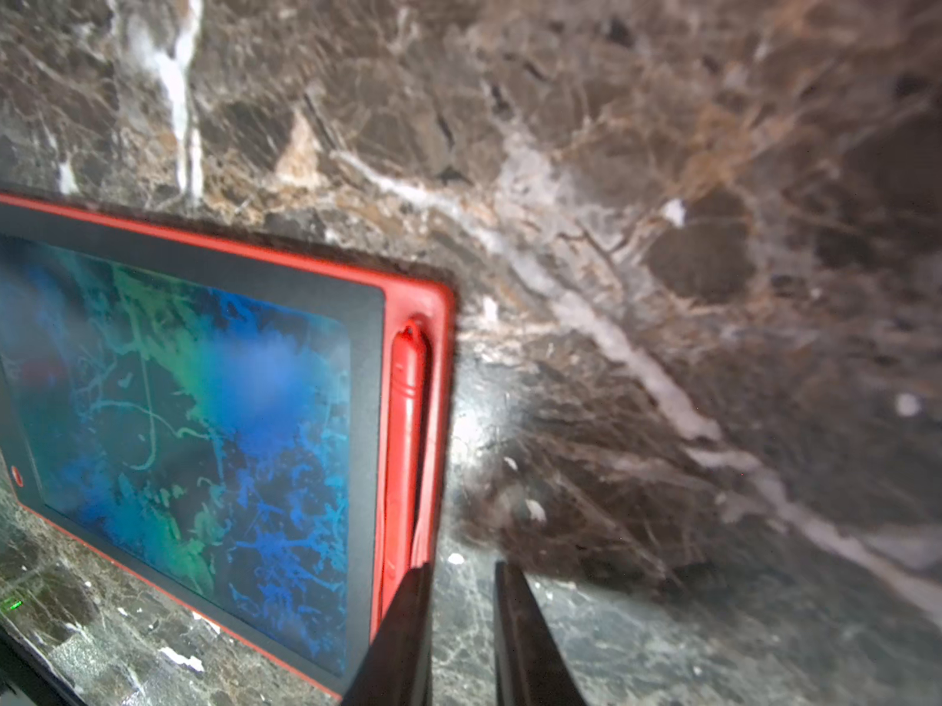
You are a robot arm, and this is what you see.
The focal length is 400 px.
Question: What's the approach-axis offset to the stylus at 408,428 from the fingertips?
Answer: 13 millimetres

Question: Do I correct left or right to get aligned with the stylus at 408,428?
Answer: left

